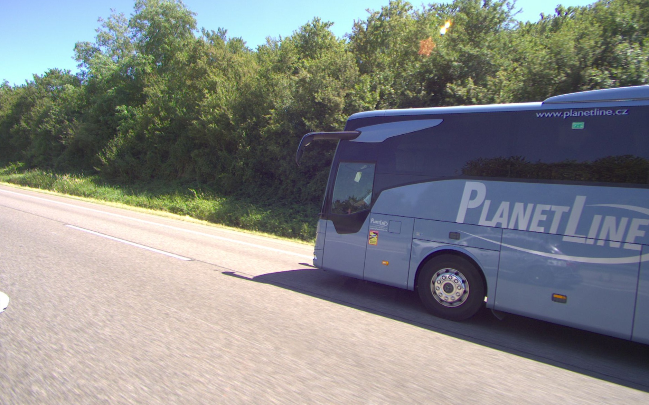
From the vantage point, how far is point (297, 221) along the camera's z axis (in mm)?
18396

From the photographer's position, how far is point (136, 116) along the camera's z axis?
34687 millimetres

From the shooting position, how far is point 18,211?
13503 millimetres

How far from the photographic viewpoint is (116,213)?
18.4m

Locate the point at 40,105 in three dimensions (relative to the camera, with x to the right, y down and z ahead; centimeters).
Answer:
(-3959, -1309, 4845)

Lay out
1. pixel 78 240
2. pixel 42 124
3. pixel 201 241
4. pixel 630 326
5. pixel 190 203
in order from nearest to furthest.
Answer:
1. pixel 630 326
2. pixel 78 240
3. pixel 201 241
4. pixel 190 203
5. pixel 42 124

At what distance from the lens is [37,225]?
10227mm

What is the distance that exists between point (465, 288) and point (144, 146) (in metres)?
31.7

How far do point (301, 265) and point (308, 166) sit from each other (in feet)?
41.7

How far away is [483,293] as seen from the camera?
517 centimetres

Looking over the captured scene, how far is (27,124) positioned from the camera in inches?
1883

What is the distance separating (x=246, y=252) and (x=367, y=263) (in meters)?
4.94

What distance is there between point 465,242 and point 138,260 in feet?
20.7

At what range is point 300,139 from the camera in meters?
22.3

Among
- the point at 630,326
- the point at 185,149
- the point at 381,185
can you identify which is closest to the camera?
the point at 630,326

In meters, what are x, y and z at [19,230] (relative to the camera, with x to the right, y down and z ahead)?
(-7.93, 0.70, 8.95)

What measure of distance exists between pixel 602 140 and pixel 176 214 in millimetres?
22697

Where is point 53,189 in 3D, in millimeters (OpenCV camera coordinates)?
(-25187, -1178, 32071)

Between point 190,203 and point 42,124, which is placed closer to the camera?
point 190,203

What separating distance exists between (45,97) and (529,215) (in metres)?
63.7

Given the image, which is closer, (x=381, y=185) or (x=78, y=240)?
(x=381, y=185)

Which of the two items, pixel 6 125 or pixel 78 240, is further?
pixel 6 125

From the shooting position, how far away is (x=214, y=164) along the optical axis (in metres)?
26.6
